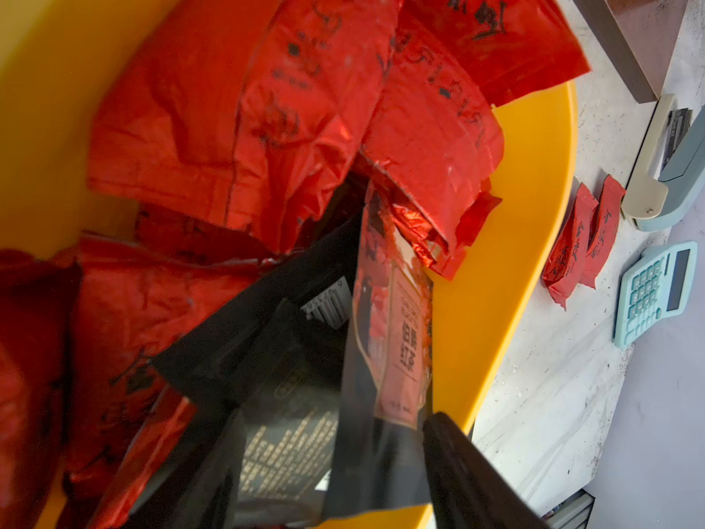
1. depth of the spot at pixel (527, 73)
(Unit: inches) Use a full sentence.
The spot at pixel (527, 73) sits 4.7 inches from the camera.
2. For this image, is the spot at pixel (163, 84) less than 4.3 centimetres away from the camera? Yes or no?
no
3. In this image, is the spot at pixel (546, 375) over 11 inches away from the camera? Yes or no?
yes
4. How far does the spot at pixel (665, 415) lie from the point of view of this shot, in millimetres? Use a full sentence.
The estimated depth of the spot at pixel (665, 415) from the camera is 526 millimetres.
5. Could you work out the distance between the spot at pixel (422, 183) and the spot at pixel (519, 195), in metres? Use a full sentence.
The distance from the spot at pixel (422, 183) to the spot at pixel (519, 195) is 0.072 metres.
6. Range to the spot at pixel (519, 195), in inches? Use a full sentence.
From the lens, the spot at pixel (519, 195) is about 5.7 inches away.
